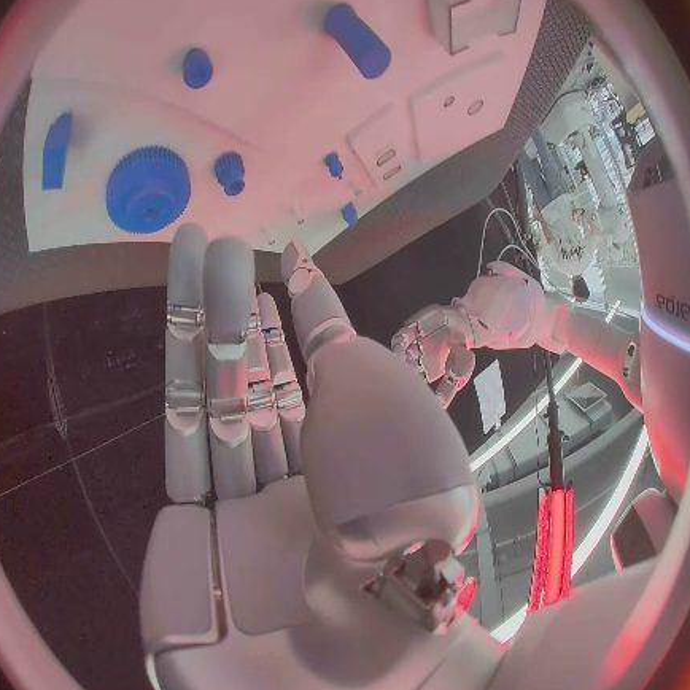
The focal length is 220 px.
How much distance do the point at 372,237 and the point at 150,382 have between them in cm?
73.5

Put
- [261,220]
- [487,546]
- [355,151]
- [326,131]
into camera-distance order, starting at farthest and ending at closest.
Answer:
[487,546] → [261,220] → [355,151] → [326,131]

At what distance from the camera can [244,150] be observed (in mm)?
123

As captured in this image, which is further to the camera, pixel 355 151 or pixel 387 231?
pixel 387 231

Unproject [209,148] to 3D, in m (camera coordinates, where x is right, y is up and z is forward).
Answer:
(-0.091, 0.109, 0.104)

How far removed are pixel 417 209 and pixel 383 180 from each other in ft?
0.723

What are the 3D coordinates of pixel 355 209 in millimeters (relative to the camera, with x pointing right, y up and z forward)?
(17, 159, 289)

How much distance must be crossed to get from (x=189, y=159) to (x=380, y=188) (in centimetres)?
23.7

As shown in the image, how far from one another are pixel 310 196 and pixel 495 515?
340.4 cm

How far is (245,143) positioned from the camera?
119 mm

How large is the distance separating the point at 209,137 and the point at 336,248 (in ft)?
1.148

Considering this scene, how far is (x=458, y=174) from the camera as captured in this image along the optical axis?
0.331m

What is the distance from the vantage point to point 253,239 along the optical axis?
0.789 feet

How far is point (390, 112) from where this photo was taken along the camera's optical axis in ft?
0.485

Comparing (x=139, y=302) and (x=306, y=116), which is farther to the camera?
(x=139, y=302)

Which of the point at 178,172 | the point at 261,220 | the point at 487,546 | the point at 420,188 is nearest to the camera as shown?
the point at 178,172

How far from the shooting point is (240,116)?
0.096 metres

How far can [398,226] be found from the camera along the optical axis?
1.598 feet

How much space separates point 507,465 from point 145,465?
378.6 centimetres

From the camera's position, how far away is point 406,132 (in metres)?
0.180

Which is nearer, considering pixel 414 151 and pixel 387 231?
pixel 414 151

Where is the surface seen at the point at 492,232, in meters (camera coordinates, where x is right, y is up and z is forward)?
(0.563, 0.337, 0.669)

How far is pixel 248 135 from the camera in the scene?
11.2 cm
